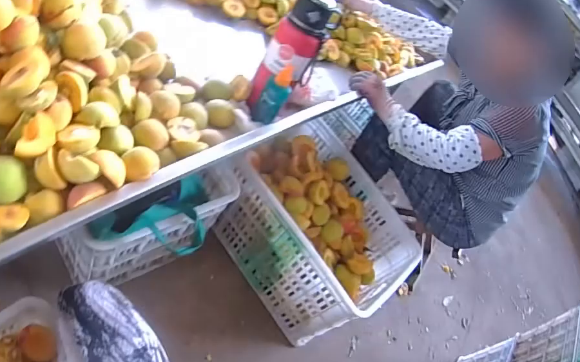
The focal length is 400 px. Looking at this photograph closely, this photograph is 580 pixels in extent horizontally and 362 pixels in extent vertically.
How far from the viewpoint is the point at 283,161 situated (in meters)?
1.085

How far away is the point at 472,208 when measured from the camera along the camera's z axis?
1.070 meters

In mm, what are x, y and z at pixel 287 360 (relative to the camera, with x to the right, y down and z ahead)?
(14, 472, 988)

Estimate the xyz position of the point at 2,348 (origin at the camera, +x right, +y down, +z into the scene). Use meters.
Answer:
(-0.465, 0.280, 0.486)

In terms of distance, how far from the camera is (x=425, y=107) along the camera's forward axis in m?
1.521

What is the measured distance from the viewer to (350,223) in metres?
1.137

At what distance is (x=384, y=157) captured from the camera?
1149 millimetres

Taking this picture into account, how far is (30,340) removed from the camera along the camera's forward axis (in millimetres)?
511

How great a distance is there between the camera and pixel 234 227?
1055mm

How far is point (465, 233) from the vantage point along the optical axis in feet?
3.601

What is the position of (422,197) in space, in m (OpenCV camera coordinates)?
(0.400, 0.039, 1.135)

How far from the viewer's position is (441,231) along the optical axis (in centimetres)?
113.4
